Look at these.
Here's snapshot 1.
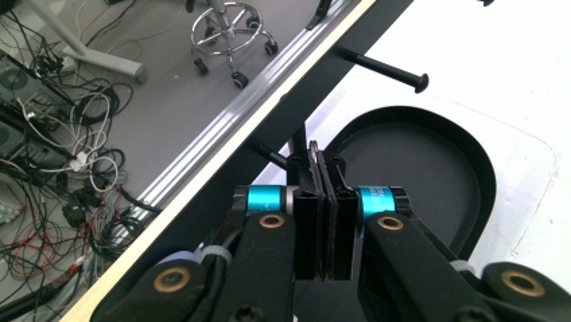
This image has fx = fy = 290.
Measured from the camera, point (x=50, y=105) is 49 in away.
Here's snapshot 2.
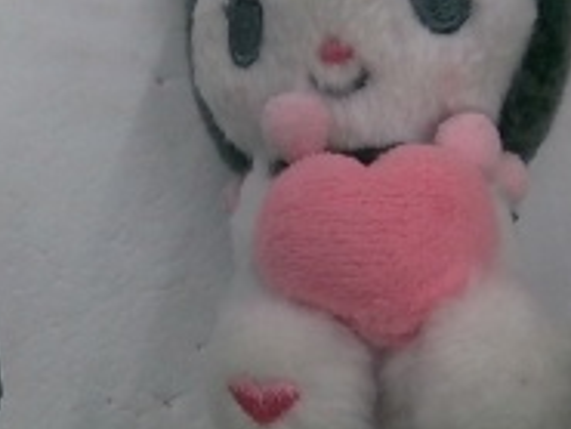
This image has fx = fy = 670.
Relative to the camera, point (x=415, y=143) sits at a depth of 4 in.
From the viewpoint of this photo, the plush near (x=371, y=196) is 3 in away.
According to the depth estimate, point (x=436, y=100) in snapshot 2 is 4 in from the camera.
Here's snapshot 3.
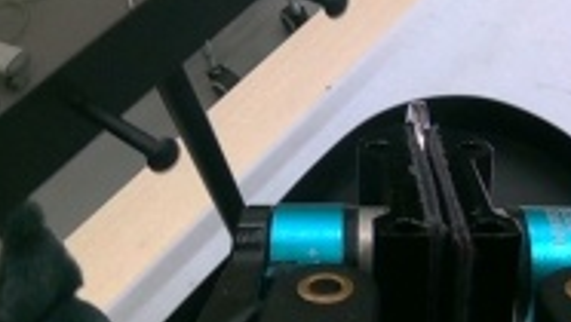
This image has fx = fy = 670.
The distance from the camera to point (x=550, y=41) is 16 in.
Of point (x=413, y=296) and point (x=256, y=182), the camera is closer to point (x=413, y=296).
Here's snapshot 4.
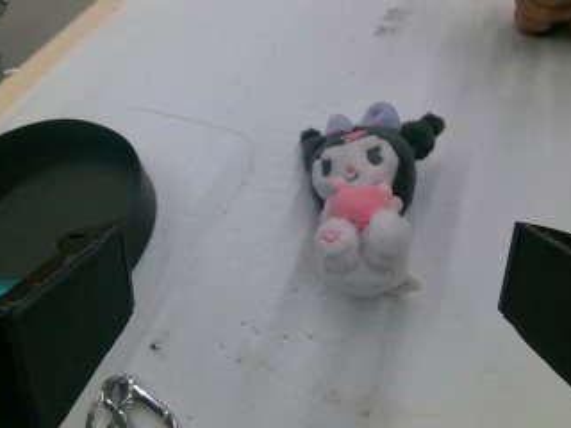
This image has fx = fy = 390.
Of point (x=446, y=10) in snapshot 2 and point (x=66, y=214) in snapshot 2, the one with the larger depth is point (x=66, y=214) in snapshot 2.
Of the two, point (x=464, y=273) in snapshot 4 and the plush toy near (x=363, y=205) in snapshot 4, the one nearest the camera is the plush toy near (x=363, y=205) in snapshot 4.
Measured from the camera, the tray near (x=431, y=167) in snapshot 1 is 12 in away.
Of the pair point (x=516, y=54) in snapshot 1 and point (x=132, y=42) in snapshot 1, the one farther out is point (x=132, y=42) in snapshot 1.
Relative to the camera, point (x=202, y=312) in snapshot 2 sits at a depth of 5 in.
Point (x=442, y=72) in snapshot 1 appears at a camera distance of 14 in.
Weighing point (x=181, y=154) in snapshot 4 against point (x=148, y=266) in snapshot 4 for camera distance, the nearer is point (x=148, y=266) in snapshot 4.
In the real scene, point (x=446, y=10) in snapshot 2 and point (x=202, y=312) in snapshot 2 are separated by 3 in, point to point.
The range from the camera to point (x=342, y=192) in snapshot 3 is 15 in.
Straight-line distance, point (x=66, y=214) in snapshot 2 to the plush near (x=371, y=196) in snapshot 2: 3 in.
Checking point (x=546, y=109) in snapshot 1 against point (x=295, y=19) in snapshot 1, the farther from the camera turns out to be point (x=295, y=19) in snapshot 1.
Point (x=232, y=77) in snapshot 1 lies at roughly 49 in from the camera.
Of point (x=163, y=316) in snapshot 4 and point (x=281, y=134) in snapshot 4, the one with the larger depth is point (x=281, y=134) in snapshot 4.
